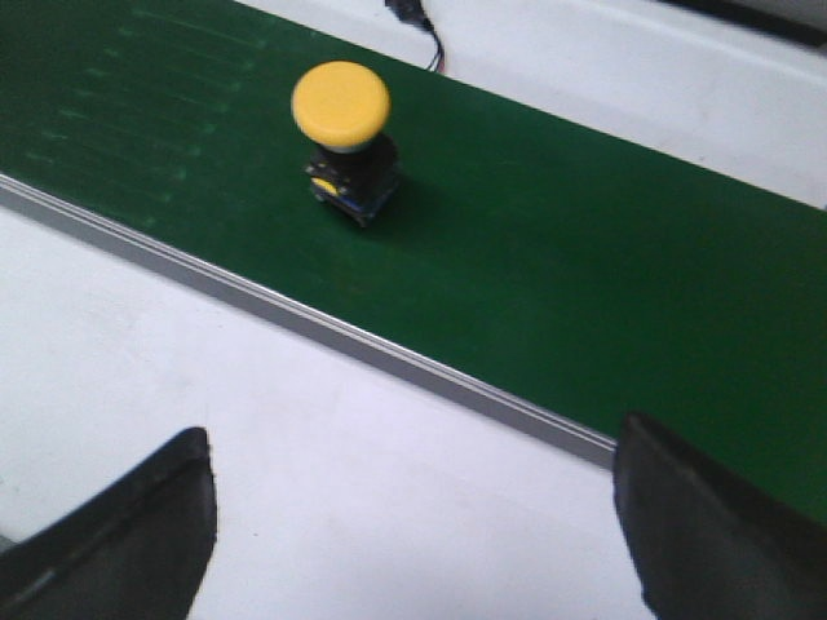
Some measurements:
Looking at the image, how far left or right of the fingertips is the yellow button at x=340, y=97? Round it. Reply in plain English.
Just about 3 cm left.
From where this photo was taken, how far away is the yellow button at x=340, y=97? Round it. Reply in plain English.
Its depth is about 24 cm.
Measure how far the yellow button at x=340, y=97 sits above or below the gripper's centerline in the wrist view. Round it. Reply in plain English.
Moving 6 cm up aligns it.
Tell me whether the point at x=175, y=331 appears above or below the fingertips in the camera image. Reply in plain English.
The point at x=175, y=331 appears above the fingertips in the camera image.
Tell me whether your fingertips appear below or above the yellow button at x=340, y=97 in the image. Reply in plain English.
The fingertips appear below the yellow button at x=340, y=97 in the image.
